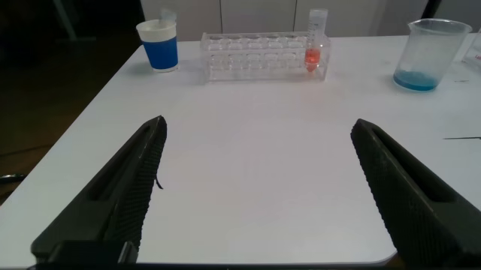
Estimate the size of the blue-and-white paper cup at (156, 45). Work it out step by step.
Actual size ≈ 10.7 cm
Edge pixels: (155, 19), (158, 71)
Apparent size = √((158 - 155)² + (71 - 19)²) = 52 px
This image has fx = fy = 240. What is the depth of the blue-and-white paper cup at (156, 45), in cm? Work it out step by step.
Depth = focal length × actual size / apparent size = 240 × 10.7 / 52 = 49.4 cm
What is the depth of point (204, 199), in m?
0.273
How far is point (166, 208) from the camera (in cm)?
26.5
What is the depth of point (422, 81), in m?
0.421
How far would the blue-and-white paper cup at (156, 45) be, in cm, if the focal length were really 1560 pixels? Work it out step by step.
Depth = focal length × actual size / apparent size = 1560 × 10.7 / 52 = 321.0 cm
